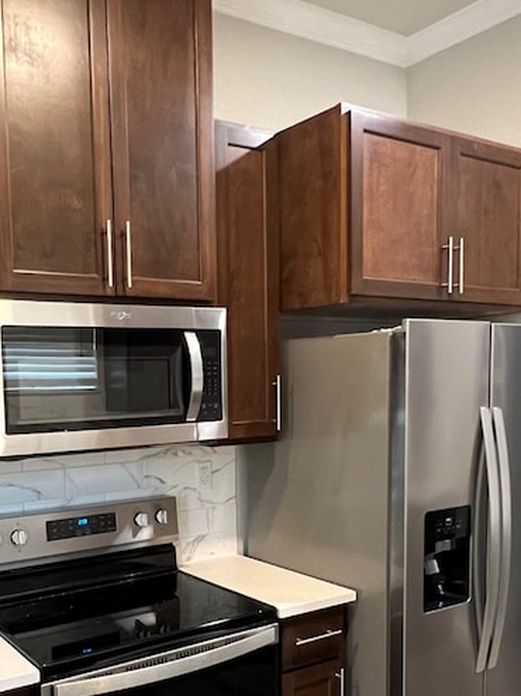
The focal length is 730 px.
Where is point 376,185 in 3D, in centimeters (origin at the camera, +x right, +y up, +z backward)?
(36, 50, -245)

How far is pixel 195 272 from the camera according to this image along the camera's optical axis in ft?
7.26

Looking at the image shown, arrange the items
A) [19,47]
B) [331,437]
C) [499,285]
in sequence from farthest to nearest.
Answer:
[499,285] > [331,437] > [19,47]

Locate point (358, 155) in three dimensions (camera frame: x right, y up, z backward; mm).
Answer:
(294, 583, -2400)

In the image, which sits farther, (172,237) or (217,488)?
(217,488)

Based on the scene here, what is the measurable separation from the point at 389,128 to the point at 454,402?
2.95 feet

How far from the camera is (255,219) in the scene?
8.16 feet

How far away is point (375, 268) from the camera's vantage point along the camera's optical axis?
96.1 inches

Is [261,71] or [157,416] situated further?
[261,71]

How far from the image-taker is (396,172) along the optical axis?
2.50m

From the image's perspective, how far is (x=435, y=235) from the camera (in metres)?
2.62

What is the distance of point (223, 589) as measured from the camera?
226cm

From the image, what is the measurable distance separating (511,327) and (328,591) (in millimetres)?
1031

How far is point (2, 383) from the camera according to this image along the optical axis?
181 cm

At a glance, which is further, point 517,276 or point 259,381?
point 517,276

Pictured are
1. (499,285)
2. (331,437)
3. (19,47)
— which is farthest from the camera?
(499,285)

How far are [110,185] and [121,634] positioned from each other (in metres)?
1.22

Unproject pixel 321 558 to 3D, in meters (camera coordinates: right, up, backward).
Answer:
(0.20, -0.70, -2.39)

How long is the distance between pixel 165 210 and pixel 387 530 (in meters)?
1.14

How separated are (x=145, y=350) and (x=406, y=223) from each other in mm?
993

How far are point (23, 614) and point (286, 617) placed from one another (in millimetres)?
773

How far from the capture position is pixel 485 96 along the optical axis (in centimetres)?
316

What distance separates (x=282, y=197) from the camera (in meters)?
2.56
